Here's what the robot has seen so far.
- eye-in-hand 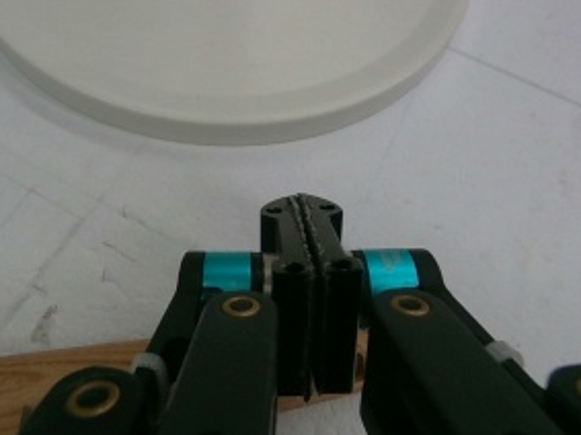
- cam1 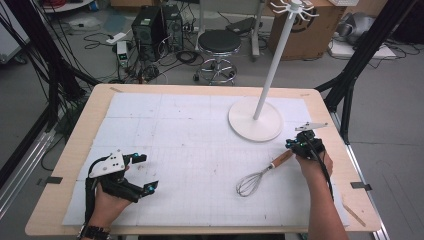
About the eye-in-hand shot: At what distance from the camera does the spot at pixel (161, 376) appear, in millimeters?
About 63 mm
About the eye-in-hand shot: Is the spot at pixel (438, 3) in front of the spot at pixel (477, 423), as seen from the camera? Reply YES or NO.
NO
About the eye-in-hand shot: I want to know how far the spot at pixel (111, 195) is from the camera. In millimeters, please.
About 135 mm
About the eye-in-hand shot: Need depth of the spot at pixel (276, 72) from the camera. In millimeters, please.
About 149 mm
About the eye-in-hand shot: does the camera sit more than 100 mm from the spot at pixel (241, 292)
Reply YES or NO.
NO
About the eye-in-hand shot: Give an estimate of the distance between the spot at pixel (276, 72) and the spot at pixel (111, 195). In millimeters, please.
About 67 mm
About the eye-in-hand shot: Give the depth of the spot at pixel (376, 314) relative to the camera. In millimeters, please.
About 69 mm
